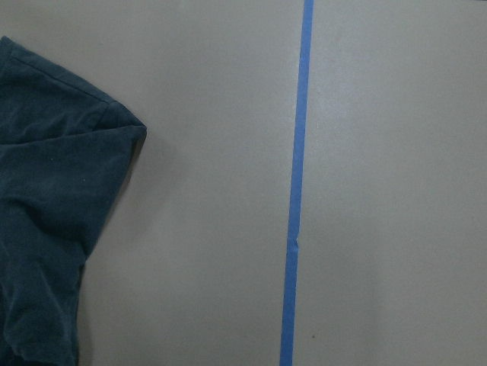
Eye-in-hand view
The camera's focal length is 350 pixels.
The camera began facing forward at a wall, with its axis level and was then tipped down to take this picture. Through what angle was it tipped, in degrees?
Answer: 74
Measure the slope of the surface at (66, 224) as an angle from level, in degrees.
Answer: 30
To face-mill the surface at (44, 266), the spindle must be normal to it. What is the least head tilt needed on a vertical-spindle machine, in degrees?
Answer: 54
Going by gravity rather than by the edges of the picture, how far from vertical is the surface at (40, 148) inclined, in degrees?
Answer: 81
